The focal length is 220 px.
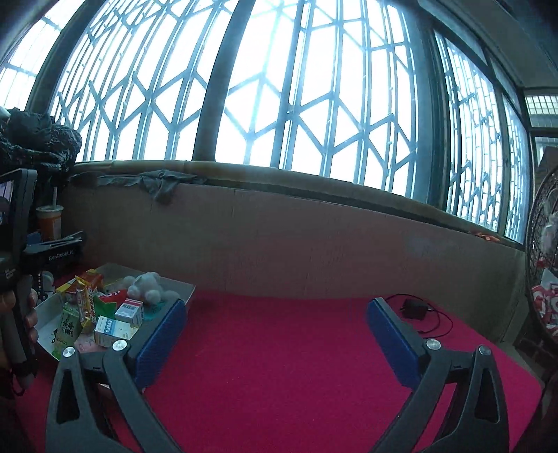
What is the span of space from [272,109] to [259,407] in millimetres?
755

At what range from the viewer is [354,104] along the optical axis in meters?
0.665

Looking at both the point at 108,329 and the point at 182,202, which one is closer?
the point at 108,329

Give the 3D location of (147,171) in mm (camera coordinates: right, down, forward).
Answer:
(-309, -154, 435)

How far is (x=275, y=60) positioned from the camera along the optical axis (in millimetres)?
577

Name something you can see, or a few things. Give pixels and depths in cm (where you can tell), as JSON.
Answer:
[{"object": "red cloth", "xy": [279, 348], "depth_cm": 33.7}, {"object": "big barred window", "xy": [279, 87]}]

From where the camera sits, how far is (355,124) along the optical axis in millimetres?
684

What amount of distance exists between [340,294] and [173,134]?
0.720 metres

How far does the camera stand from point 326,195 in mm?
536

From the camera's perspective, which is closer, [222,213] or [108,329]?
[108,329]

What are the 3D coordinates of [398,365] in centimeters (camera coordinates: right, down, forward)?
(5.1, 5.5, 6.8)

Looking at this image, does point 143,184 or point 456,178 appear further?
point 456,178

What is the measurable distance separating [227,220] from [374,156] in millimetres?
605

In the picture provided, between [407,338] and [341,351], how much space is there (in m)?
0.326

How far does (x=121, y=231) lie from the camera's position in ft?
1.427

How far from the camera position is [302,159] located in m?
0.684

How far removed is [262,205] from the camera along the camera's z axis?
1.559ft

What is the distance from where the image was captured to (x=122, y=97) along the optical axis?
53.1 cm
